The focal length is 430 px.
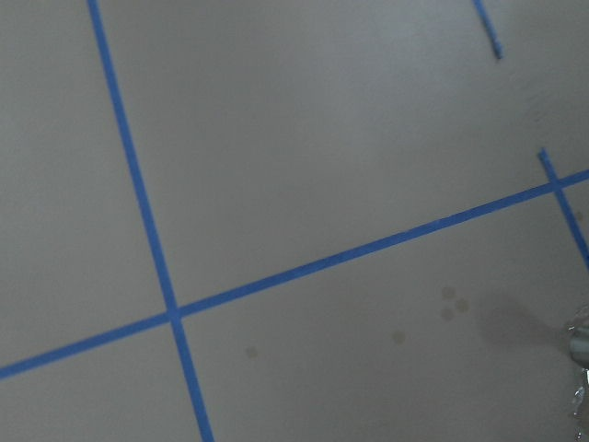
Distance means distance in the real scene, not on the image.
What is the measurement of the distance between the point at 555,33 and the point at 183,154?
0.431 meters

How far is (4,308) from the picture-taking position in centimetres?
38.9

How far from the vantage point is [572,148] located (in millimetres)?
453

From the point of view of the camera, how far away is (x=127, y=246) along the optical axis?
1.331 ft

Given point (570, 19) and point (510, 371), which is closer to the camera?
point (510, 371)

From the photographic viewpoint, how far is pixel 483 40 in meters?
0.469

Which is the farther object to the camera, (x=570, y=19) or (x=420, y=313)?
(x=570, y=19)

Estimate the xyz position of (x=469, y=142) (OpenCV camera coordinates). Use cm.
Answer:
(18.2, -8.5, 44.7)

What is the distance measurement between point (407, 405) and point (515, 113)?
12.61 inches

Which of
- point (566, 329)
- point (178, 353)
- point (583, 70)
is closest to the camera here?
point (178, 353)

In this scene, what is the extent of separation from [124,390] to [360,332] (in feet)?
0.722

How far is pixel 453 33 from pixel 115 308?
45.1 cm

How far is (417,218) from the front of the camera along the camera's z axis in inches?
16.85

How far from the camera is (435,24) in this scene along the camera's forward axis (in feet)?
1.540

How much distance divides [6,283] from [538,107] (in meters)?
0.562

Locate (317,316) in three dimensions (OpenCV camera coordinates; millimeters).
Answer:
(21, 88, 405)

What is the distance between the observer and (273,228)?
16.44 inches

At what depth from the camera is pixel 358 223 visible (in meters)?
0.424

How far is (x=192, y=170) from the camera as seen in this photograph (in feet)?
1.388

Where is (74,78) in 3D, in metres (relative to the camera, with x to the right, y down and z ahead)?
(-0.224, -0.147, 0.433)

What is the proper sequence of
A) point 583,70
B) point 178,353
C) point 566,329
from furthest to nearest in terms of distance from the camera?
1. point 583,70
2. point 566,329
3. point 178,353

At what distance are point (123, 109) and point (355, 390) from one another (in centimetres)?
35.5
